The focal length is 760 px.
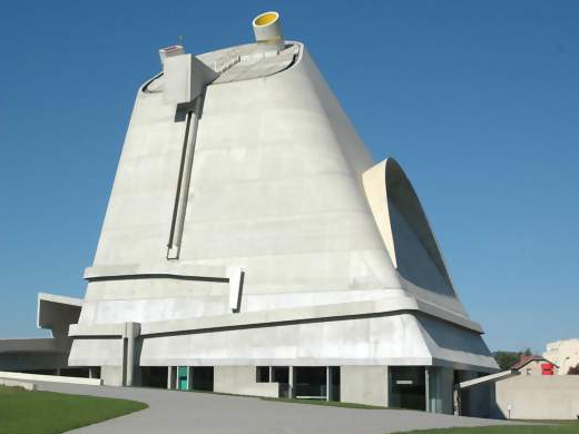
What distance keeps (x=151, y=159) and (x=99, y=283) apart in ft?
24.7

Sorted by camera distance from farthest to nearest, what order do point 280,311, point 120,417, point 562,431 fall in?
point 280,311, point 120,417, point 562,431

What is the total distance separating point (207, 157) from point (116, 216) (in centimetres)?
614

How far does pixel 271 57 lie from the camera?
46.8m

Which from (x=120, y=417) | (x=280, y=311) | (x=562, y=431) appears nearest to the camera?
(x=562, y=431)

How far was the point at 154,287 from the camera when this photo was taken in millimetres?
38838

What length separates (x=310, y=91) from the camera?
136ft

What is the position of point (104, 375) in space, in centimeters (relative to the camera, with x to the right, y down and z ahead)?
(-934, 799, 3812)

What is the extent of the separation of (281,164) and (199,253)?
614cm

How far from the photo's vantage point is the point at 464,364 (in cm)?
3637

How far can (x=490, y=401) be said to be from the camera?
42.4 meters

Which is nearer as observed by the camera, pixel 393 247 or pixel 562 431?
pixel 562 431

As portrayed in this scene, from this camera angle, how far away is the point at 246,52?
1874 inches

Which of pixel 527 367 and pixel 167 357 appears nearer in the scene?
pixel 167 357

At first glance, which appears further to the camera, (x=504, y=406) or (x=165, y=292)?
(x=504, y=406)

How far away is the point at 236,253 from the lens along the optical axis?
37866 millimetres

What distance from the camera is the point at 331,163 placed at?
38.3m

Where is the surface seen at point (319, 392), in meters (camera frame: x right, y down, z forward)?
(1.31, 7.77, 33.87)

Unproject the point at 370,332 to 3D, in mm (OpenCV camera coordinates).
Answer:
(3515, 5022, 33387)

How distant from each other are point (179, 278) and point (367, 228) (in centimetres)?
989

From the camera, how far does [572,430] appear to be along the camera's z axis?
12.6m

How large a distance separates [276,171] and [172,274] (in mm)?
7419

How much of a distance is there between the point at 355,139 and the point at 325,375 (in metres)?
16.5
